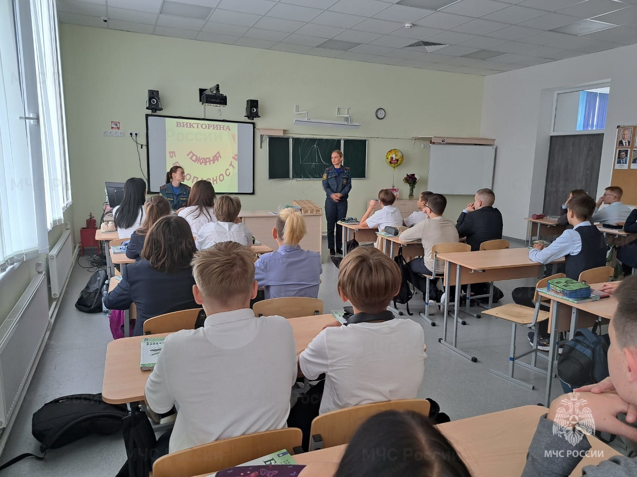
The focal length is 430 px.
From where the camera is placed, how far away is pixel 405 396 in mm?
1564

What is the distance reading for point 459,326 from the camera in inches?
167

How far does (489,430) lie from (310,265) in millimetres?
1831

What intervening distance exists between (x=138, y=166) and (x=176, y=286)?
546 cm

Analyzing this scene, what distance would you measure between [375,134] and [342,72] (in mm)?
1377

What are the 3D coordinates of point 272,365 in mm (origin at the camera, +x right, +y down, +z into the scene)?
(-146, 404, 1368)

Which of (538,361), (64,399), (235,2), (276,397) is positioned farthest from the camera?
(235,2)

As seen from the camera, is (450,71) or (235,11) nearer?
(235,11)

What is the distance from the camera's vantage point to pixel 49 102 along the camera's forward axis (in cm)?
446

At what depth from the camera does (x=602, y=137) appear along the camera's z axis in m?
7.68

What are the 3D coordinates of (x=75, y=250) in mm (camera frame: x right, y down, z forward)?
(-3699, 179, 6578)

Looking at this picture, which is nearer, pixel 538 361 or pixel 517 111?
pixel 538 361

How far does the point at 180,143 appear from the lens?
7.41 meters

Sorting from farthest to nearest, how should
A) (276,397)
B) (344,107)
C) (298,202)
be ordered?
(344,107) > (298,202) > (276,397)

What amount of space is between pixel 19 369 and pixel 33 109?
1.74 metres

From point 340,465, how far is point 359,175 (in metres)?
8.58

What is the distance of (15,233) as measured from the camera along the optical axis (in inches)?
103

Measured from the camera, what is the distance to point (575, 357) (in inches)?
86.5

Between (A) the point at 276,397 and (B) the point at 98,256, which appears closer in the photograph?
(A) the point at 276,397

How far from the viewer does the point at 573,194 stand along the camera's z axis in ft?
18.5

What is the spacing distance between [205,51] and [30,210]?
213 inches

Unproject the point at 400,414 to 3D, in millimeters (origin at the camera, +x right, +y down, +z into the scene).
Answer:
(100, 215, 527)

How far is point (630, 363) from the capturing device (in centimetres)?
87
